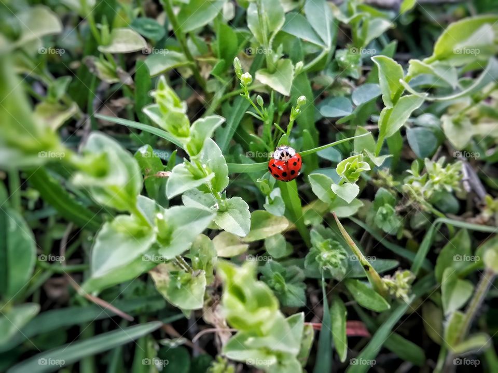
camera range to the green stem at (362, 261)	91 mm
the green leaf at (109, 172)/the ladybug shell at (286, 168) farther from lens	The ladybug shell
